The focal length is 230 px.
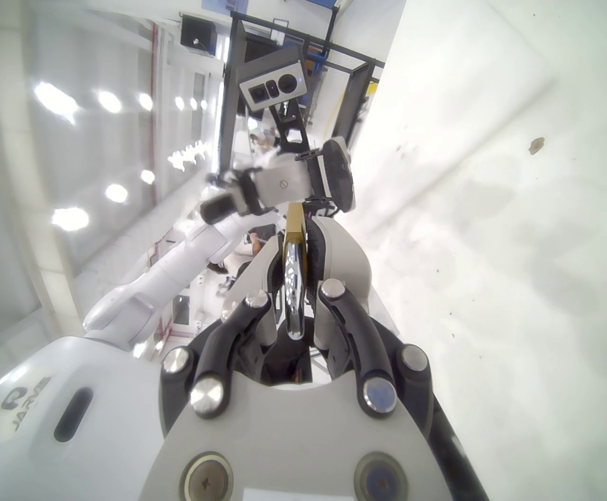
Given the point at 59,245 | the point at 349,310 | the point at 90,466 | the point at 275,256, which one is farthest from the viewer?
the point at 59,245

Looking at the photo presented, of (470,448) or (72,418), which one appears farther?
(72,418)

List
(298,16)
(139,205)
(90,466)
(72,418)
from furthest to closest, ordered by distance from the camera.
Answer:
(139,205), (298,16), (72,418), (90,466)

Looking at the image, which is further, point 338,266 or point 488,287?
point 488,287

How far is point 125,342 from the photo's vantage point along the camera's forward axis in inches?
17.48

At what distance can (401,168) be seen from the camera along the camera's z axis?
1.178ft

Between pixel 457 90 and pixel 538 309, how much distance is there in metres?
0.261

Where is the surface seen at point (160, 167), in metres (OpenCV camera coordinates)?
(-3.047, -1.724, 5.056)

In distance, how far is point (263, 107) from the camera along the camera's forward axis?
0.227 meters

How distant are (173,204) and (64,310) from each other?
2.907 meters

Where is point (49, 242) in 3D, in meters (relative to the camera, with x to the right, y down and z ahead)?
(-3.635, -0.030, 3.157)

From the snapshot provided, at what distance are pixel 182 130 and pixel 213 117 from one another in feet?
2.595

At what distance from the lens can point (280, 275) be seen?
106mm

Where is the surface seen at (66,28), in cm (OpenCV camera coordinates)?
(-305.9, -289.1, 259.7)

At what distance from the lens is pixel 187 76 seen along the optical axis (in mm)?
4838

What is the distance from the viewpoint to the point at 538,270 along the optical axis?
0.158m

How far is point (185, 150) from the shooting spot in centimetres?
546.3

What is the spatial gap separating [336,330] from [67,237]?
507.2cm

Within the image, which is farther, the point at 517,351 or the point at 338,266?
the point at 517,351

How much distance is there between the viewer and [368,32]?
96.85 inches

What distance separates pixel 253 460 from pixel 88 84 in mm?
5062

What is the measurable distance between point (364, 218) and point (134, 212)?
5.605m

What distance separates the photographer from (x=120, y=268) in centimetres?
437.6
